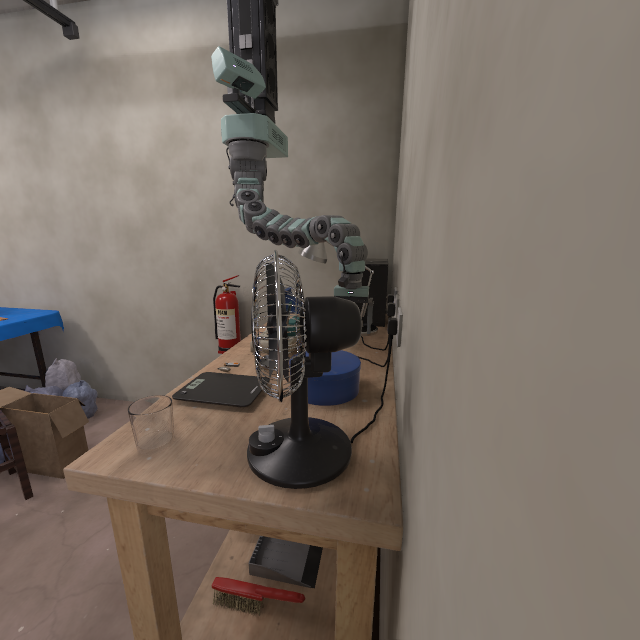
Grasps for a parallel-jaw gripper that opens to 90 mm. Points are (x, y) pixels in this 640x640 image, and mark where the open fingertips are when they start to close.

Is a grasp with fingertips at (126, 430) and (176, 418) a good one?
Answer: Yes

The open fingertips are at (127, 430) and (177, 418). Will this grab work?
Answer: Yes

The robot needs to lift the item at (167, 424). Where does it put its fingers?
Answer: [[127, 431], [177, 418]]

